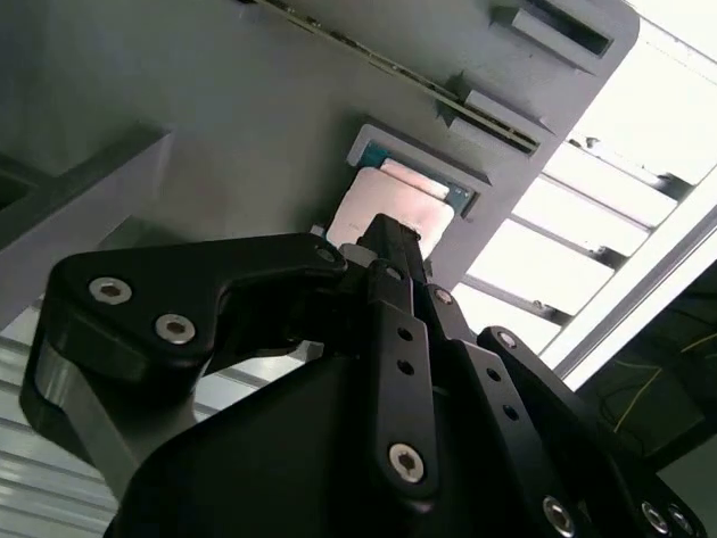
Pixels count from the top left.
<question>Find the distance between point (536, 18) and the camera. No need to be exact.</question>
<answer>135 mm</answer>
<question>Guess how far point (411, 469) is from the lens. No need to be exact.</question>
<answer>63 mm</answer>
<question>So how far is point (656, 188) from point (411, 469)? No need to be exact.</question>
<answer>192 mm</answer>
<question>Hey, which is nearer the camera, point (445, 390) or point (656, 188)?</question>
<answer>Point (445, 390)</answer>
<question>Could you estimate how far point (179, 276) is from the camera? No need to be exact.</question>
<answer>82 mm</answer>
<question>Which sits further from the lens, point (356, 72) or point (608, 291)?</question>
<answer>Point (608, 291)</answer>
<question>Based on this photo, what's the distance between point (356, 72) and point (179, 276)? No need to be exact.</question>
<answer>119 mm</answer>
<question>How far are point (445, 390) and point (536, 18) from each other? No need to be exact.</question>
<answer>115 mm</answer>
